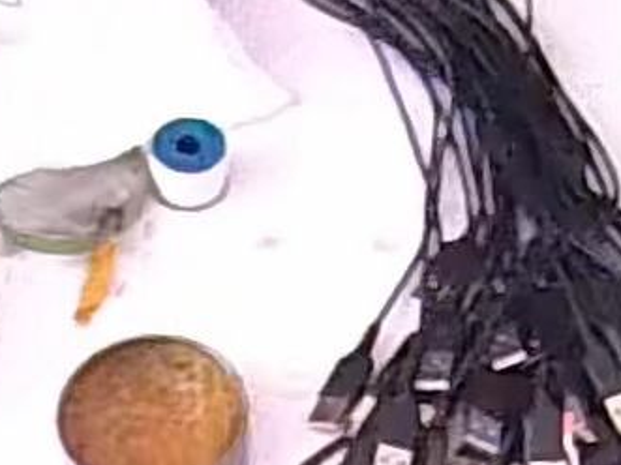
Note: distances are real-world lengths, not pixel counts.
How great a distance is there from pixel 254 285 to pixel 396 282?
0.056m

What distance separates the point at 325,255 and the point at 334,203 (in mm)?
27

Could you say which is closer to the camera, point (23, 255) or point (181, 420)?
point (181, 420)

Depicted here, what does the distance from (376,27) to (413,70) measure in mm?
31

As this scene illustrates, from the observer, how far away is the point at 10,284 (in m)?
0.529

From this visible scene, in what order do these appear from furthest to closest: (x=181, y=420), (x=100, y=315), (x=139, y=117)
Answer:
1. (x=139, y=117)
2. (x=100, y=315)
3. (x=181, y=420)

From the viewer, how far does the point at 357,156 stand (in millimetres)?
571

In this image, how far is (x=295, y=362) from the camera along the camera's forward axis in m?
0.502

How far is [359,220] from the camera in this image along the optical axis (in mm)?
551

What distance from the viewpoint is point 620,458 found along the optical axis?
1.546ft

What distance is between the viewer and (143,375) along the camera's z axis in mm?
480

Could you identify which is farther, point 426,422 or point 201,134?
point 201,134

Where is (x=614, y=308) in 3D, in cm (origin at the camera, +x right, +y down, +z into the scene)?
(10.8, 2.7, 48.2)

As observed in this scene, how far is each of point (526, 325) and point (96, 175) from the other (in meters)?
0.186

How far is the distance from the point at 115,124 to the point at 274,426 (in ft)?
0.523

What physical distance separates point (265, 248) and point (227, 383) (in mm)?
83

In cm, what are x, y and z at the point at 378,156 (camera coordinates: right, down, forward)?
(2.8, -3.2, 57.0)

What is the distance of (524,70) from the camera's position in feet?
1.938

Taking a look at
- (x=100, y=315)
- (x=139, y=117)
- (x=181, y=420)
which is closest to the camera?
(x=181, y=420)

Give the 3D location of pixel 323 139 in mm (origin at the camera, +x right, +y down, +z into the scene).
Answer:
(6, -40, 578)

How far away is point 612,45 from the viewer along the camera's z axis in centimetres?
62.5

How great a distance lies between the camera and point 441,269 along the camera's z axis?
1.727 feet

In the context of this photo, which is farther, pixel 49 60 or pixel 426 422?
pixel 49 60
